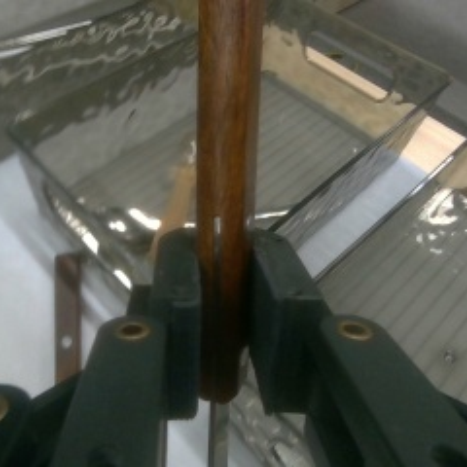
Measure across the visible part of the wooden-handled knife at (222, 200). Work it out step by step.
True size: about 1.2 cm
Edge pixels: (197, 200), (253, 201)
Size in pixels = sqrt((253 - 197)^2 + (201 - 200)^2) = 56 px
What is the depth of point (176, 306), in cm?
7.2
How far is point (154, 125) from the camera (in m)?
0.34
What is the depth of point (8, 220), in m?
0.30
